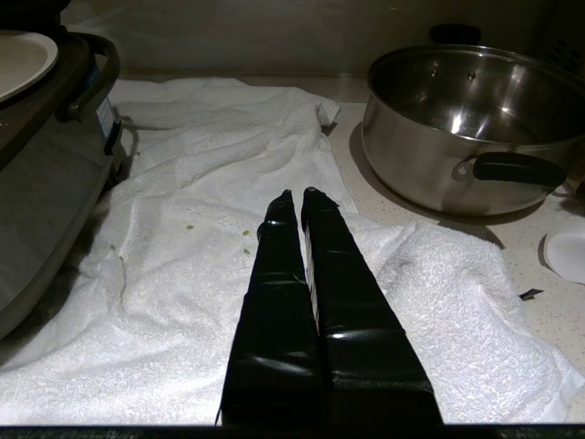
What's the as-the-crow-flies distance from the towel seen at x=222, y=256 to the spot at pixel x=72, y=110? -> 18.8 centimetres
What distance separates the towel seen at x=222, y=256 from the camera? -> 39.1 centimetres
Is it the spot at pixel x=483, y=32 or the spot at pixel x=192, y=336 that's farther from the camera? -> the spot at pixel x=483, y=32
